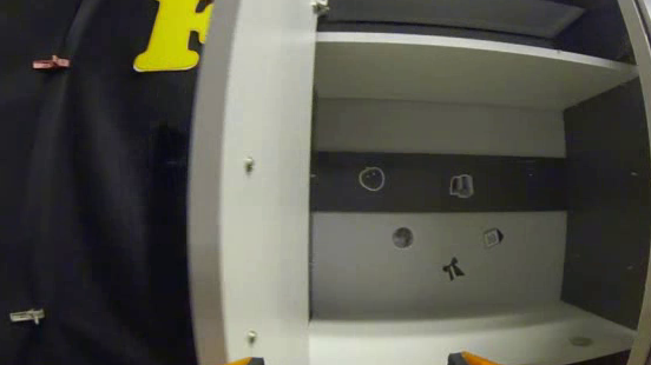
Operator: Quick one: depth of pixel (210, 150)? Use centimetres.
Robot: Approx. 14.5 centimetres
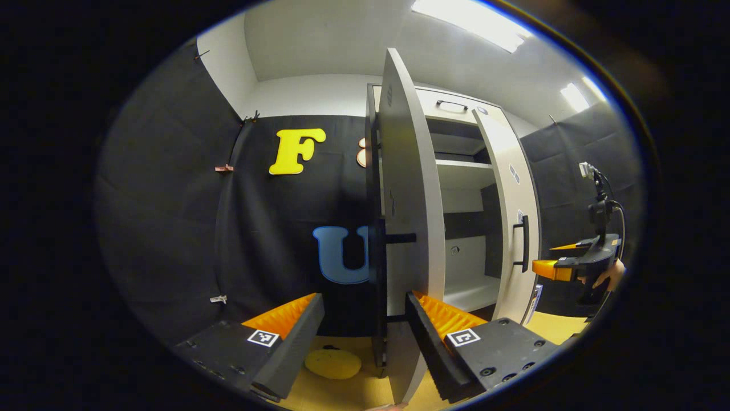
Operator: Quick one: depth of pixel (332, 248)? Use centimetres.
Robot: Approx. 76.9 centimetres
